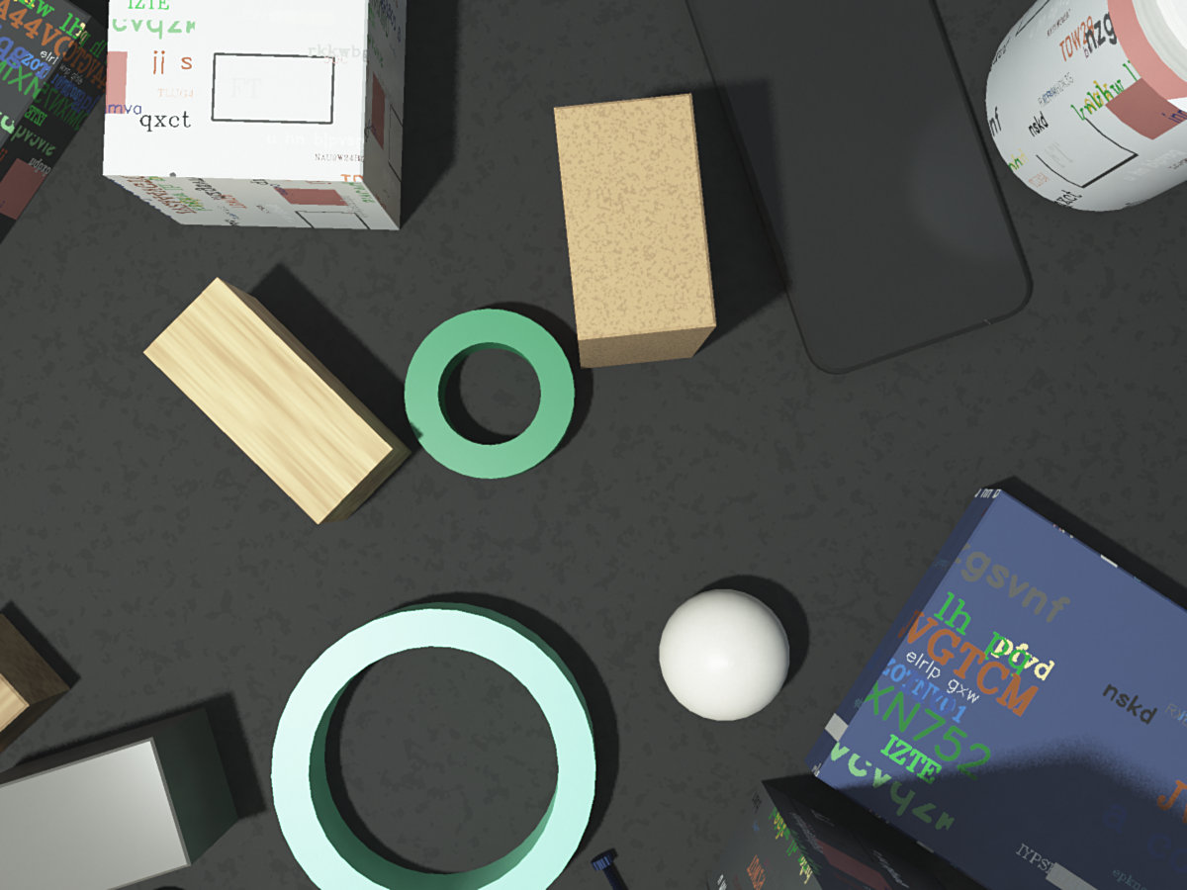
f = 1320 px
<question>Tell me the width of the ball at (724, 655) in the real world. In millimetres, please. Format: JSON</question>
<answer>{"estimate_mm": 38}</answer>
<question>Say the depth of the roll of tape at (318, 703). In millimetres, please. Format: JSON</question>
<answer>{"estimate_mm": 402}</answer>
